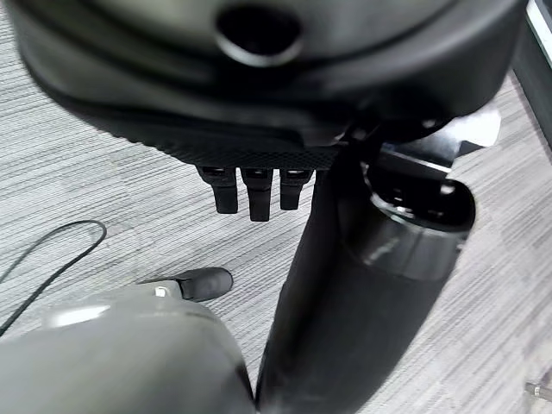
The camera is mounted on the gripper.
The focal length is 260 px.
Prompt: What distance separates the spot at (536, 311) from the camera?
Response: Approximately 0.920 m

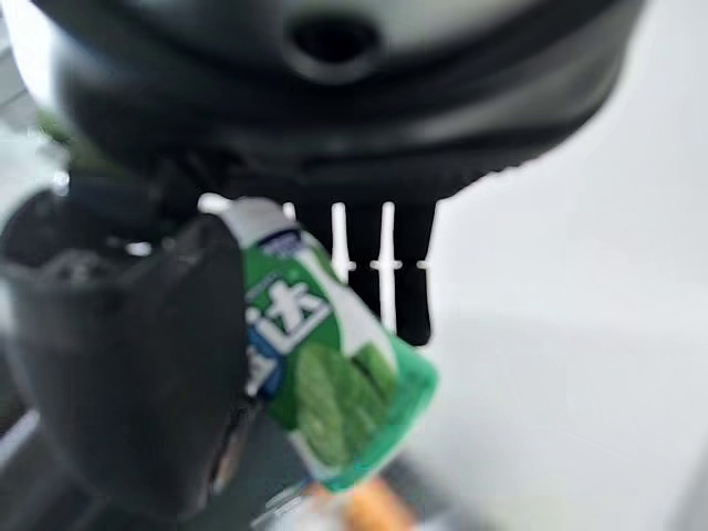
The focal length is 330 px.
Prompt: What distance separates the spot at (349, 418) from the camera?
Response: Approximately 0.079 m

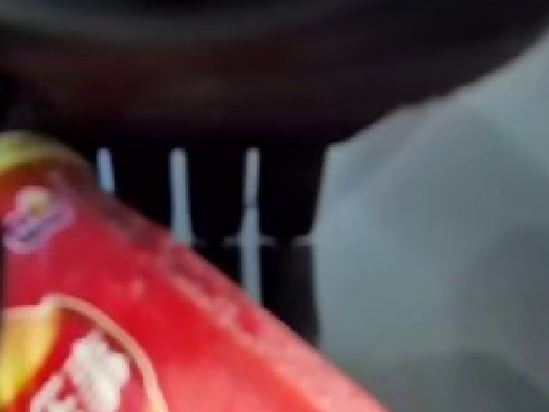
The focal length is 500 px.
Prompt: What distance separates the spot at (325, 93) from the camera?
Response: Approximately 0.068 m

